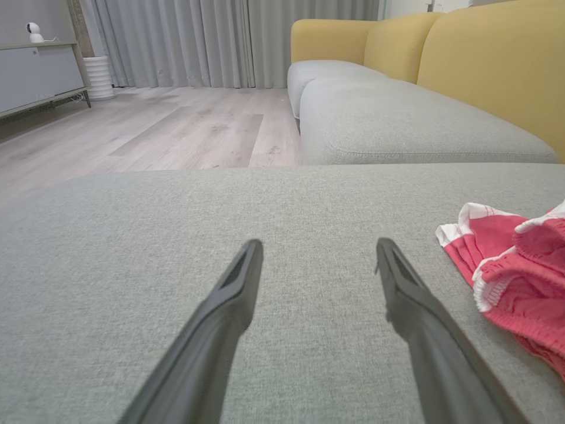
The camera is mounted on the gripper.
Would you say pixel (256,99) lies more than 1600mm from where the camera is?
Yes

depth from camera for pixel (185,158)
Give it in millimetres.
It's roughly 1489mm from the lens.

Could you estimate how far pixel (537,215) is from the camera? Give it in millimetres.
Around 249mm.

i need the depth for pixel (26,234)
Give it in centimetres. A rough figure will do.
Its depth is about 29cm.

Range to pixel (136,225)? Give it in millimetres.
282mm.

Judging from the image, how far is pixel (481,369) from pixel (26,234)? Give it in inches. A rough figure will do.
Estimated: 14in.

